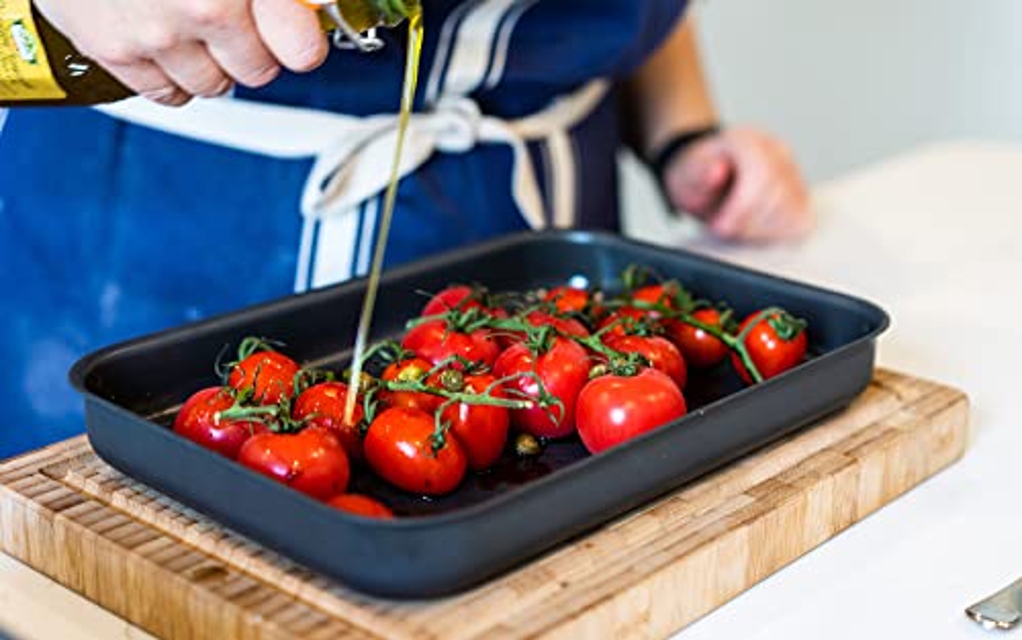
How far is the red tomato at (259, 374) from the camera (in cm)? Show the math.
Endpoints: (228, 377), (295, 377)
Physical size ≈ 3.2 cm
Size in the image = 295 − 228 = 67 px
Focal length ≈ 2270 px
Distance from the camera = focal length × physical size ÷ size in the image = 2270 × 3.2 ÷ 67 = 108.4 cm
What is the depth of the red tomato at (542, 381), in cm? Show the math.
Endpoints: (555, 335), (555, 438)
Physical size ≈ 5.0 cm
Size in the image = 438 − 335 = 103 px
Distance from the camera = focal length × physical size ÷ size in the image = 2270 × 5.0 ÷ 103 = 110.2 cm
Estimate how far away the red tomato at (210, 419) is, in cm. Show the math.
Endpoints: (181, 405), (237, 455)
Physical size ≈ 3.5 cm
Size in the image = √((237 − 181)² + (455 − 405)²) = 75 px
Distance from the camera = focal length × physical size ÷ size in the image = 2270 × 3.5 ÷ 75 = 105.9 cm
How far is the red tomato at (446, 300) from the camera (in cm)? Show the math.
Endpoints: (420, 315), (479, 303)
Physical size ≈ 3.2 cm
Size in the image = √((479 − 420)² + (315 − 303)²) = 60 px
Distance from the camera = focal length × physical size ÷ size in the image = 2270 × 3.2 ÷ 60 = 121.1 cm
